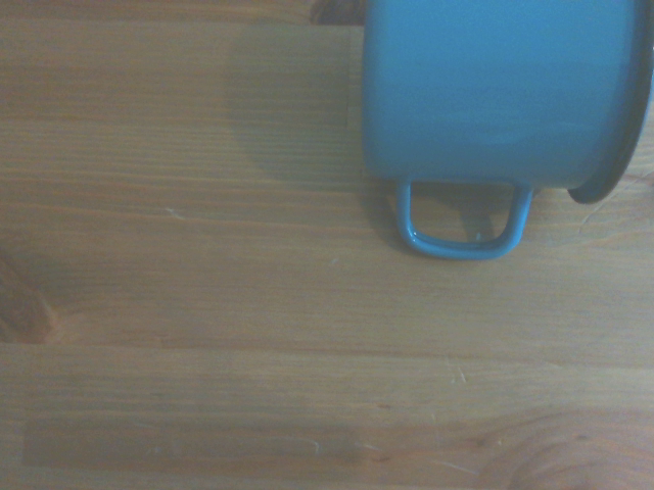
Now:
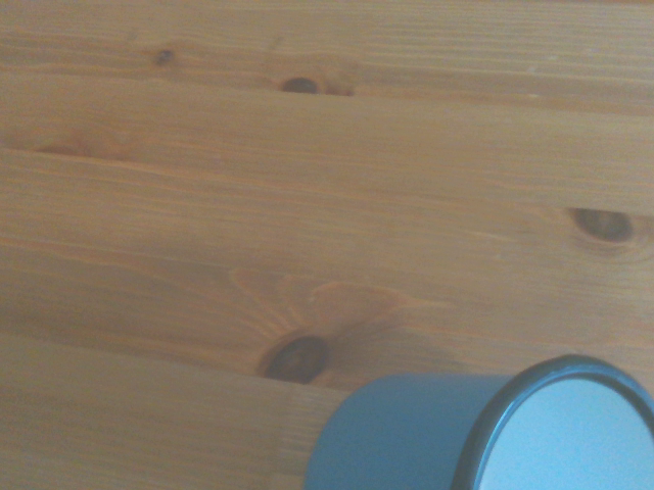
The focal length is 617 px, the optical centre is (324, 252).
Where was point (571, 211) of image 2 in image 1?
out of view
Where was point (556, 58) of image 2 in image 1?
out of view
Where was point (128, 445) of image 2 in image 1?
[189, 101]
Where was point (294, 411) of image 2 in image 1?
[354, 51]
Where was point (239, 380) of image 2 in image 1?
[292, 30]
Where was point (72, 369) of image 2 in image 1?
[111, 40]
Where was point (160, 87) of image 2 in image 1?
out of view
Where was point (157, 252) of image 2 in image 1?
out of view
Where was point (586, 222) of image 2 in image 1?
out of view
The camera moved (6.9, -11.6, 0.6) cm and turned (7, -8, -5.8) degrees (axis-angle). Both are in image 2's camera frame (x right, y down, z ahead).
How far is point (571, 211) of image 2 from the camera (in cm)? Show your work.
Match in image 1: out of view, so can't triangulate
Depth by eye ~ 27.0 cm
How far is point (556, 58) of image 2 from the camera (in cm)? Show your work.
Match in image 1: out of view, so can't triangulate
Depth by eye ~ 29.4 cm
